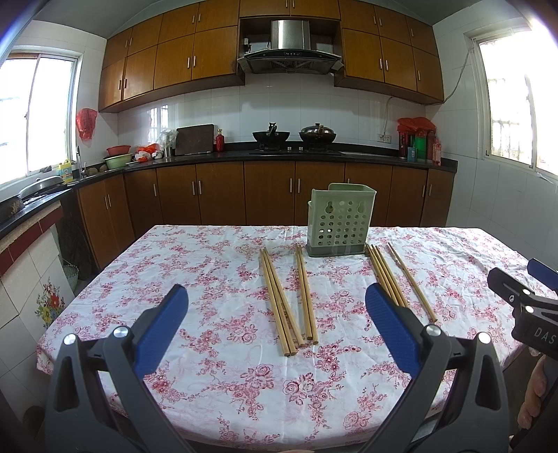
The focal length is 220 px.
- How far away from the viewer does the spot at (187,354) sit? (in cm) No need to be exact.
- roughly 22cm
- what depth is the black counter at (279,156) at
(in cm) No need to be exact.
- roughly 152cm
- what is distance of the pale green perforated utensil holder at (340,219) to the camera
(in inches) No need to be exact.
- roughly 17in
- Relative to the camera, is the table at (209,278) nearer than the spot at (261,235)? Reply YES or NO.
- YES
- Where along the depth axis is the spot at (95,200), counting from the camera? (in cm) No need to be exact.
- roughly 122cm
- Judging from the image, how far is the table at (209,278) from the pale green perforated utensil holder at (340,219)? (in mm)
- roughly 279mm
